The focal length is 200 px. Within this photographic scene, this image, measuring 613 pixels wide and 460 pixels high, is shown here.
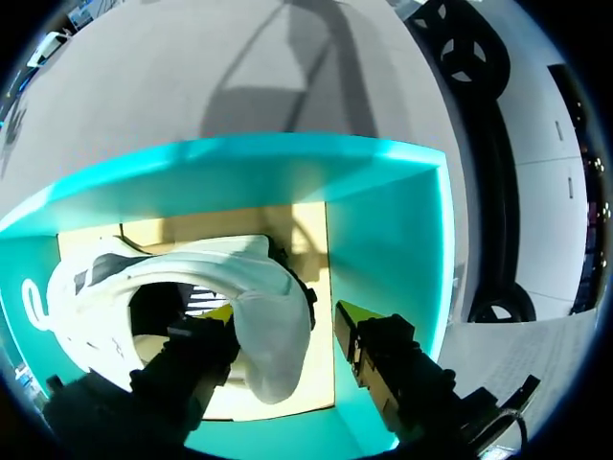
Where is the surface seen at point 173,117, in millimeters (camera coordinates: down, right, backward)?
(-118, -133, -159)

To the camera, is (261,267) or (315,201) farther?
(315,201)

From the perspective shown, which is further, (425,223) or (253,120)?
(253,120)

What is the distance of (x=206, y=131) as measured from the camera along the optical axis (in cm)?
16.9

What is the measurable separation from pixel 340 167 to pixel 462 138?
1.264ft

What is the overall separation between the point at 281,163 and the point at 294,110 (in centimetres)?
16.9

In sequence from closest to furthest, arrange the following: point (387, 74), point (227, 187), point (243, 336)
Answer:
point (243, 336), point (227, 187), point (387, 74)

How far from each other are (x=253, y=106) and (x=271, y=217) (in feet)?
0.386

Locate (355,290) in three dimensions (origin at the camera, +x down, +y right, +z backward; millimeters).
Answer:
(47, 43, -146)

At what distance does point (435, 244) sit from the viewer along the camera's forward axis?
7.1 cm

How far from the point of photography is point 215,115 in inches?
6.69

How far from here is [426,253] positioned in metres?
0.076

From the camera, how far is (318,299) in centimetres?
19.8

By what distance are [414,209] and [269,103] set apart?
179 mm

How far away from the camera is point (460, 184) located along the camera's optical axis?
0.257 m

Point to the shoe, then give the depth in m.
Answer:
[262, 334], 0.066 m

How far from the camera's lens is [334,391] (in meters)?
0.203

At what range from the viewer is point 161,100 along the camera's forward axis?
0.153 m
